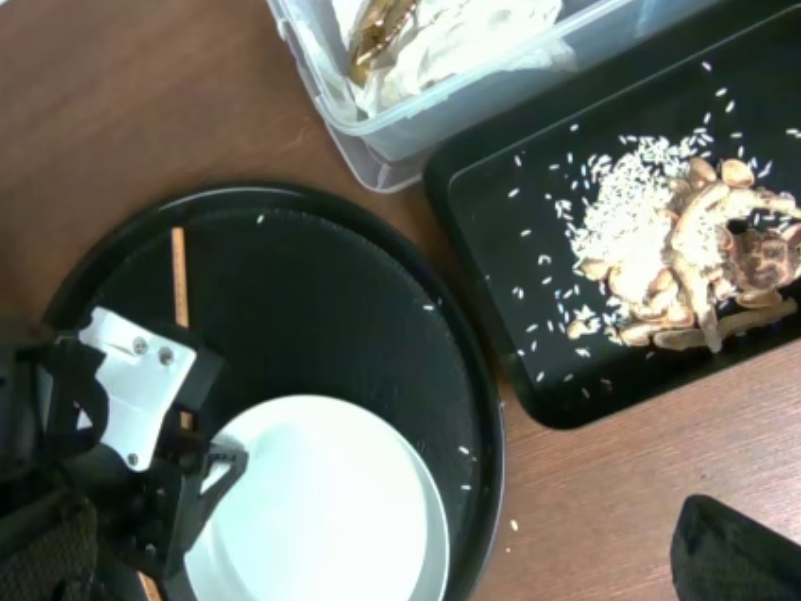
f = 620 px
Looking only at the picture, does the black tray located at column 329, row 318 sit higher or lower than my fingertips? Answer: Higher
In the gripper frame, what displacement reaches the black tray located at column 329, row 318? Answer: 0.037 meters left; 0.117 meters down; 0.308 meters forward
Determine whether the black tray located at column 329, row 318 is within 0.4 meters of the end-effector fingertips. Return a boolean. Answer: True
